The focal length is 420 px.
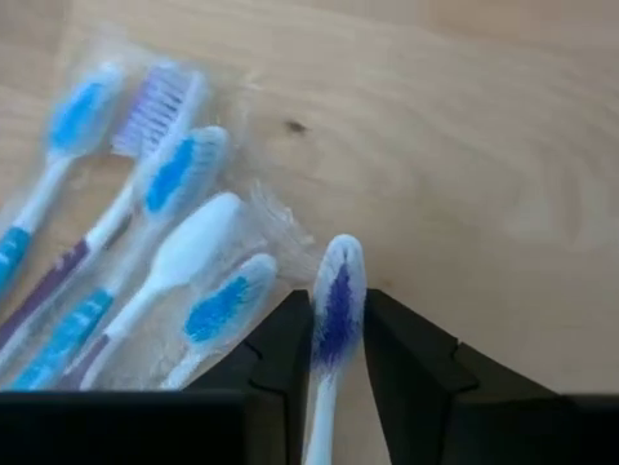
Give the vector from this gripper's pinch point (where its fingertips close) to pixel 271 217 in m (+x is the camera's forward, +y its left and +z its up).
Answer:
(0.009, 0.018, 0.023)

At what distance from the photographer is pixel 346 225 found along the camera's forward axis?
12.0cm

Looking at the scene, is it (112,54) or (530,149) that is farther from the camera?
(112,54)

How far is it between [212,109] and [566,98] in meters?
0.096

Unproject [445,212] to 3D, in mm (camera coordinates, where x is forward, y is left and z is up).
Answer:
(114, -37, 5)

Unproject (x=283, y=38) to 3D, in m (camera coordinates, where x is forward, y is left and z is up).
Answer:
(0.123, 0.008, 0.057)

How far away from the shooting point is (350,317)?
0.358ft

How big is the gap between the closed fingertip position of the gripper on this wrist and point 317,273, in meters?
0.011

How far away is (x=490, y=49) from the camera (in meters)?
0.109

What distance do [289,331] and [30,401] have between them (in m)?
0.049

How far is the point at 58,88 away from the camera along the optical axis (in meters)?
0.144

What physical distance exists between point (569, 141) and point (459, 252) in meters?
0.038

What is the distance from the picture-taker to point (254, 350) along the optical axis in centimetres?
7.1

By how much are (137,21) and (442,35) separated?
0.317 feet

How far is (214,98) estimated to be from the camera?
0.127 metres

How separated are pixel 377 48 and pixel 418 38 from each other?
0.036ft

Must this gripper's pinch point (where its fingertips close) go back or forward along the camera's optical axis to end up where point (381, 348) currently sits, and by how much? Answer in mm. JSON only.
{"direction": "back", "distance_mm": 21}

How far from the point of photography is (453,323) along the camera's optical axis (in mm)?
115

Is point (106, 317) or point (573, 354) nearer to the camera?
point (573, 354)

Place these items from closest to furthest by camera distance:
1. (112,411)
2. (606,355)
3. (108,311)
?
(112,411), (606,355), (108,311)

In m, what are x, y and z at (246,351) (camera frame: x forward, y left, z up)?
(0.070, 0.011, -0.020)

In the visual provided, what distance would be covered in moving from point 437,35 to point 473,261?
0.061 meters

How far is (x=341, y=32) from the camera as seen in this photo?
0.119 m

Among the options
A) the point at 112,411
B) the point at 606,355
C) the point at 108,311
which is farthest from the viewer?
the point at 108,311

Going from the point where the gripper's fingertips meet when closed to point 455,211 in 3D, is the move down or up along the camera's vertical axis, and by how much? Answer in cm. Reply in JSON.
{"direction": "up", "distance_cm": 2.5}

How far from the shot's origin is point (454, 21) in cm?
11.1

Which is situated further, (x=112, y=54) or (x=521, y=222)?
(x=112, y=54)
